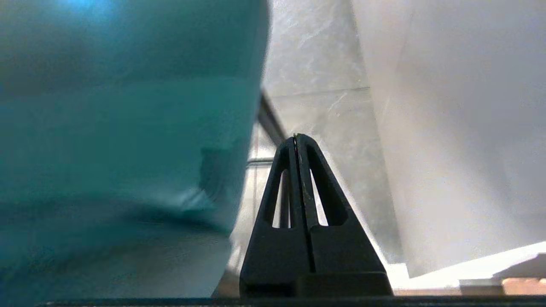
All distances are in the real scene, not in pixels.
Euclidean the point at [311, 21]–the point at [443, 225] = 99.2 centimetres
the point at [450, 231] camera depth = 32.7 centimetres
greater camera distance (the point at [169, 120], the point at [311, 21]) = The point at [311, 21]
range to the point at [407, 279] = 63.3 centimetres
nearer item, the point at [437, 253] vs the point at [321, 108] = The point at [437, 253]
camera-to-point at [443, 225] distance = 34.6 centimetres
